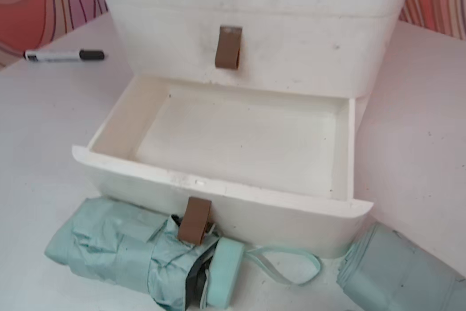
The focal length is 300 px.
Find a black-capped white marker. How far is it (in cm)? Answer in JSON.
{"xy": [82, 55], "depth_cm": 50.8}
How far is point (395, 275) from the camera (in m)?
0.233
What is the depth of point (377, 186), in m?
0.323
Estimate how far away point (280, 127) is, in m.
0.378
